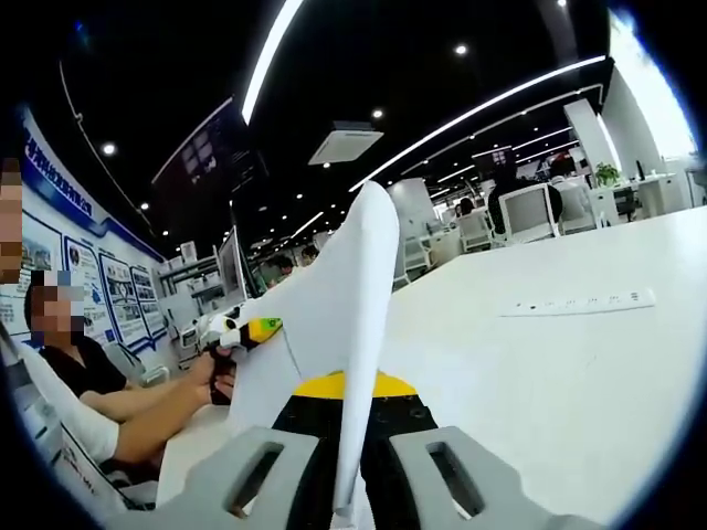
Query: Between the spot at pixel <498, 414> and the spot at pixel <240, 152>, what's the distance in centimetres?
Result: 88.5 centimetres.
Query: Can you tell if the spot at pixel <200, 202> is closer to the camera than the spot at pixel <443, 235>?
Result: Yes.
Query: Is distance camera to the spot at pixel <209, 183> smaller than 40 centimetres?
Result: No.
